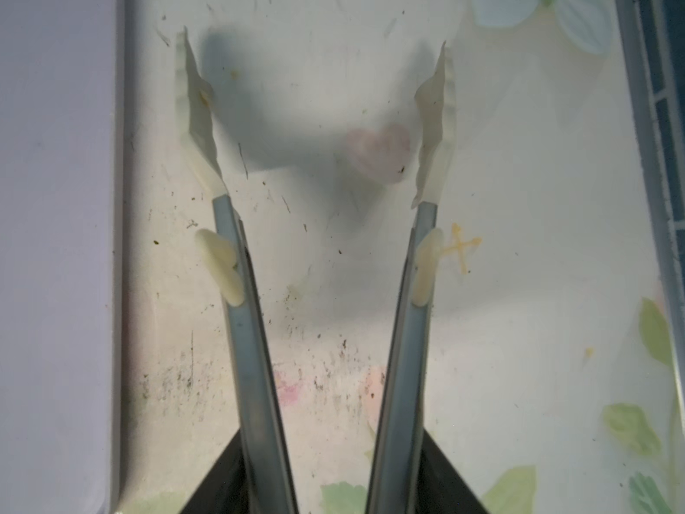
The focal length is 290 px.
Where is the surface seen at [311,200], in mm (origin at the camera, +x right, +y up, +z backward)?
(-17, 28, -160)

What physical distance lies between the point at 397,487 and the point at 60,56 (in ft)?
0.733

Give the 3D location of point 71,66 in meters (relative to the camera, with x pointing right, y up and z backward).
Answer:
(-0.135, 0.089, -0.143)

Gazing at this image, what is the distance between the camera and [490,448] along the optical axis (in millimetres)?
168

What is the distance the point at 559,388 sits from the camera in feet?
0.572

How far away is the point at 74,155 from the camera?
0.141m

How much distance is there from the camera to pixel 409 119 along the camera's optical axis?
0.553ft

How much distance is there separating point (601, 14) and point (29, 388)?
1.201ft

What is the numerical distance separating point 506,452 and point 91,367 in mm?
229

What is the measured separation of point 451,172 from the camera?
17.1cm

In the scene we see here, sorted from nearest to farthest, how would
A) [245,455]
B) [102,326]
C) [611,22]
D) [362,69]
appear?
[245,455] < [102,326] < [362,69] < [611,22]

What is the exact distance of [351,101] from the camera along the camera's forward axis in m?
0.165

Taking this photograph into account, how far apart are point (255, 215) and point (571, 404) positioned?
0.678 feet

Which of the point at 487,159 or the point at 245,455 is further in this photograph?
the point at 487,159

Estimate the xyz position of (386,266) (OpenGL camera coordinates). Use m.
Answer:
(0.024, -0.006, -0.164)

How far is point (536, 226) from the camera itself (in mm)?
176

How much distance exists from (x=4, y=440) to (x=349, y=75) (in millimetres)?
250

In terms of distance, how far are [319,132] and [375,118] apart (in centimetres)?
3.2

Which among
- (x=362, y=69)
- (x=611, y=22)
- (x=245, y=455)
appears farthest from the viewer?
(x=611, y=22)

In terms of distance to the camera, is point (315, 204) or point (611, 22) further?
point (611, 22)

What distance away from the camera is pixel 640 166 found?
0.611 feet

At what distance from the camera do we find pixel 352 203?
0.163 metres
